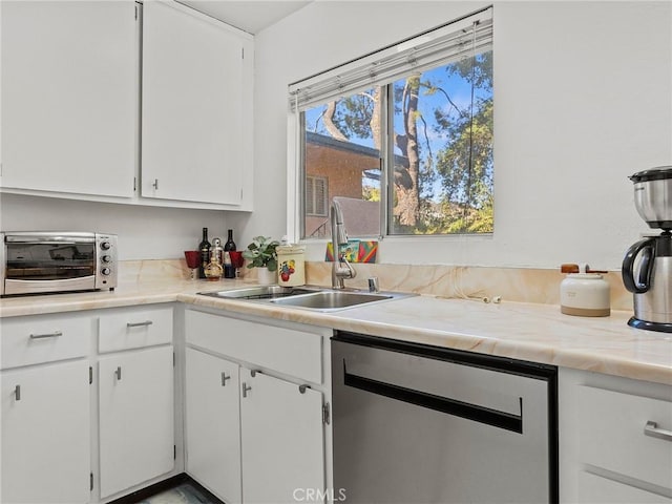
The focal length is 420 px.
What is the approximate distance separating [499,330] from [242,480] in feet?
3.92

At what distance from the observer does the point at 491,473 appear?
3.15ft

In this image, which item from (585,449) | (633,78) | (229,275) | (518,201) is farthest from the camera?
(229,275)

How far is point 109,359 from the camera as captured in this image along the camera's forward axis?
1746 millimetres

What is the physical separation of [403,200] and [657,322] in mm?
1176

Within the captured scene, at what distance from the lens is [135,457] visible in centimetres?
182

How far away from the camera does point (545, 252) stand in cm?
150

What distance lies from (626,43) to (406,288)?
3.79 feet

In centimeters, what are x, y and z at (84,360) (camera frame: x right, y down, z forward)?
(-101, 43, 168)

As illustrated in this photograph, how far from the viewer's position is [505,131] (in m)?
1.60

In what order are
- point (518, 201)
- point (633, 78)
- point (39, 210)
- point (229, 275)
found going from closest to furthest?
point (633, 78) → point (518, 201) → point (39, 210) → point (229, 275)

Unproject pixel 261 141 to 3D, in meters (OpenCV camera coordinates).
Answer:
(-0.47, -0.70, 2.65)

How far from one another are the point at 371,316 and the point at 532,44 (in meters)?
1.16

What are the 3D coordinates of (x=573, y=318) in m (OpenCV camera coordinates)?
(0.70, 0.20, 1.23)

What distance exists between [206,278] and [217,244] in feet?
0.74

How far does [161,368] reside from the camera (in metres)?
1.91

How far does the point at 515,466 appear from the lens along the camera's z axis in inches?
36.3

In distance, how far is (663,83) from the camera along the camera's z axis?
1264 mm

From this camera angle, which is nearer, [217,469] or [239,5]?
[217,469]

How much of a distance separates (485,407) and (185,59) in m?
2.31

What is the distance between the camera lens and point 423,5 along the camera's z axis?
1834 millimetres

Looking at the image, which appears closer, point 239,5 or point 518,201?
point 518,201

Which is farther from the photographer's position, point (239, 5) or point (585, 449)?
point (239, 5)
